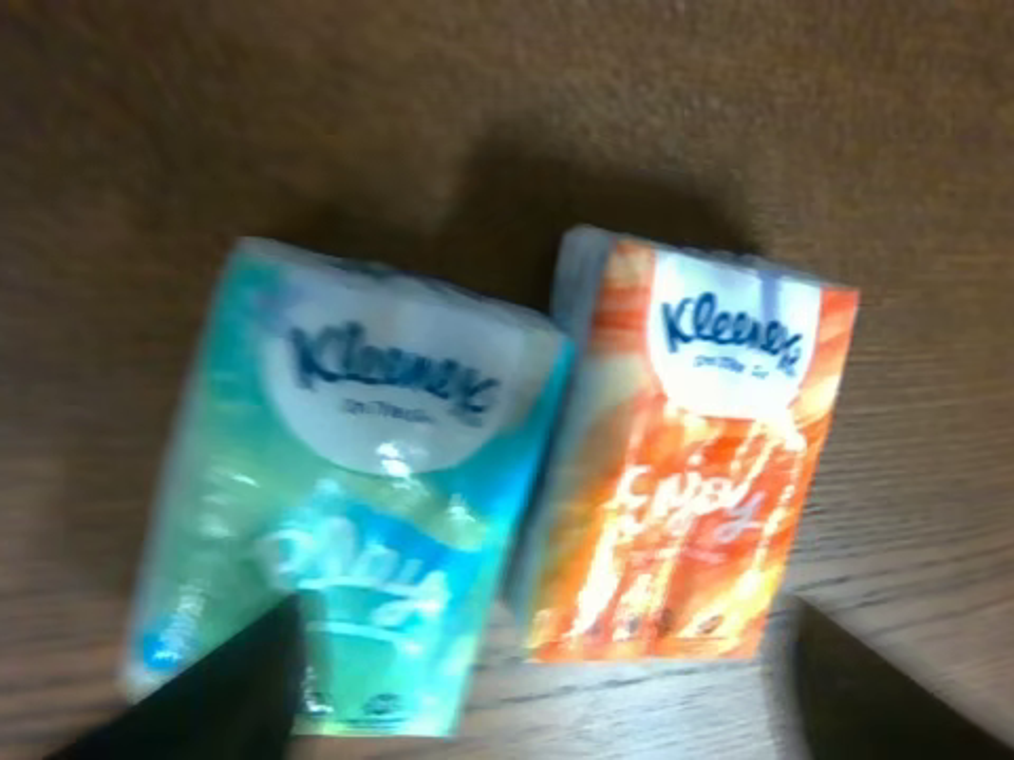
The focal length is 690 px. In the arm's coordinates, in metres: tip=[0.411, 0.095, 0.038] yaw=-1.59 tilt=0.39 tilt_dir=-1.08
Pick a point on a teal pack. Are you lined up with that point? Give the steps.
Teal pack: pixel (372, 391)
Where the gripper would land: (512, 580)
Error right in the picture ~ -0.020 m
Error up in the picture ~ 0.034 m
Picture right, in the arm's axes = (cos(yaw), sin(yaw)) = (cos(-1.59), sin(-1.59)) = (-0.019, -1.000)
Picture up, in the arm's axes = (-sin(yaw), cos(yaw)) = (1.000, -0.019)
Move = error right * picture right + error up * picture up = -0.020 * (-0.019, -1.000) + 0.034 * (1.000, -0.019) = (0.034, 0.019) m
Target = tip + move = (0.411, 0.095) + (0.034, 0.019) = (0.445, 0.114) m
Length of the move = sqrt(0.034**2 + 0.019**2) = 0.039 m
Lined up (within 0.02 m)? 0.039 >= 0.02, so no
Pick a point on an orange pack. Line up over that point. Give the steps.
Orange pack: pixel (710, 330)
Where the gripper would land: (512, 580)
Error right in the picture ~ 0.032 m
Error up in the picture ~ 0.039 m
Picture right, in the arm's axes = (cos(yaw), sin(yaw)) = (cos(-1.59), sin(-1.59)) = (-0.019, -1.000)
Picture up, in the arm's axes = (-sin(yaw), cos(yaw)) = (1.000, -0.019)
Move = error right * picture right + error up * picture up = 0.032 * (-0.019, -1.000) + 0.039 * (1.000, -0.019) = (0.038, -0.033) m
Target = tip + move = (0.411, 0.095) + (0.038, -0.033) = (0.449, 0.062) m
Length of the move = sqrt(0.038**2 + (-0.033)**2) = 0.050 m
Lined up before the move (within 0.02 m)? 0.050 >= 0.02, so no
